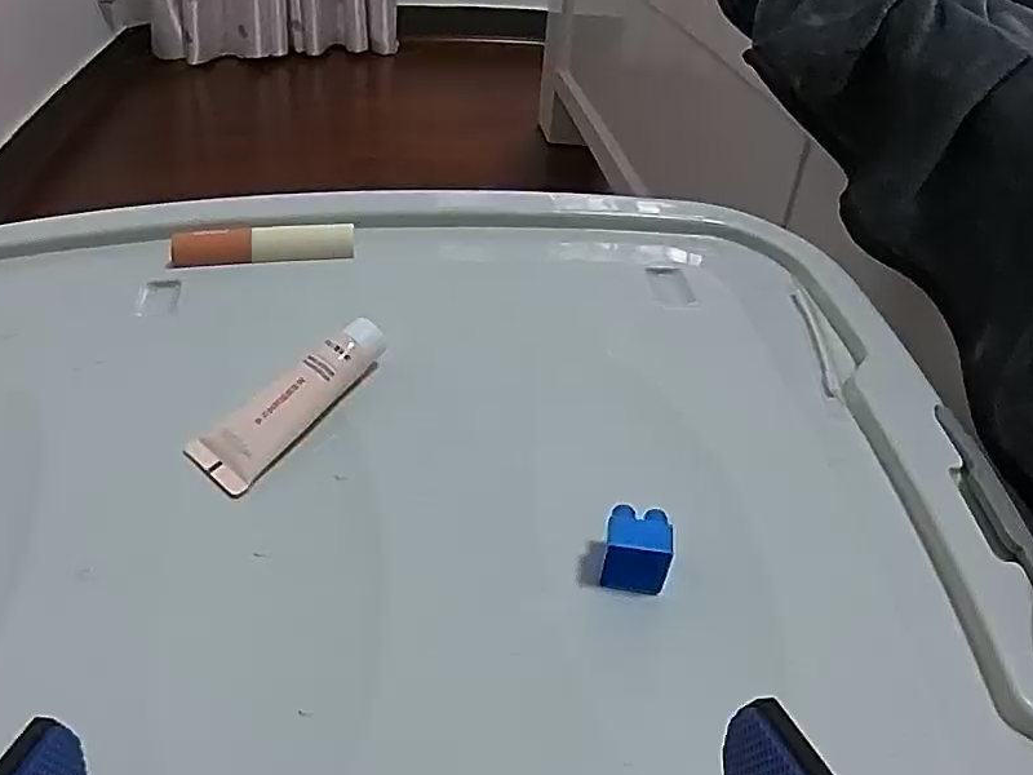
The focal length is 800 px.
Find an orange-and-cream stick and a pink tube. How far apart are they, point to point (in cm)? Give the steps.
Orange-and-cream stick: pixel (262, 244), depth ≈ 34.1 cm
Pink tube: pixel (284, 408), depth ≈ 27.2 cm
Difference in the image plane ≈ 8.6 cm
Depth difference = 34.1 - 27.2 = 6.9 cm
Straight-line distance = sqrt(difference in the image plane^2 + depth difference^2) = sqrt(8.6^2 + 6.9^2) = 11.0 cm
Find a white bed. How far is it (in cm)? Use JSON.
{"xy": [656, 44], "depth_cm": 73.7}
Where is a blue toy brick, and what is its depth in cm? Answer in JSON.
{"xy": [637, 550], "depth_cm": 22.2}
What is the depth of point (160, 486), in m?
0.262
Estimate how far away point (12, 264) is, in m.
0.361
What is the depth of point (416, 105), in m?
1.494
